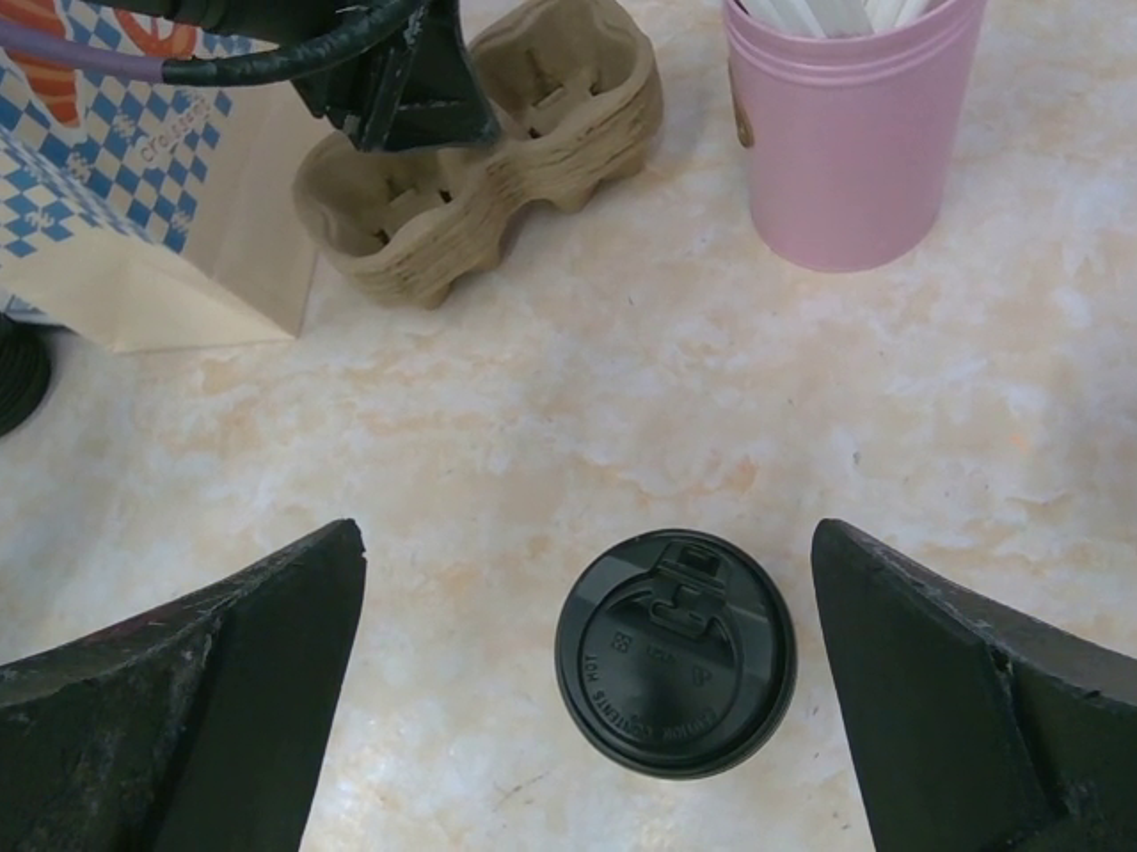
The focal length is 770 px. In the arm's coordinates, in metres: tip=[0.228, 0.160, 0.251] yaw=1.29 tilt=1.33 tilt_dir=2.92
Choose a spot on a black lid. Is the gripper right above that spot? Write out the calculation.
Black lid: pixel (672, 634)
Spot straight below the gripper: (694, 657)
Gap right in the picture ≈ -0.008 m
Gap up in the picture ≈ 0.008 m
Picture right, in the arm's axes = (cos(yaw), sin(yaw)) = (cos(1.29), sin(1.29)) = (0.277, 0.961)
Picture up, in the arm's axes = (-sin(yaw), cos(yaw)) = (-0.961, 0.277)
Move = gap right · picture right + gap up · picture up = -0.008 · (0.277, 0.961) + 0.008 · (-0.961, 0.277) = (-0.010, -0.005) m
Target = tip + move = (0.228, 0.160) + (-0.010, -0.005) = (0.218, 0.155) m
Length of the move = √((-0.010)² + (-0.005)²) = 0.011 m
Lined up (within 0.02 m)? 0.011 < 0.02, so yes
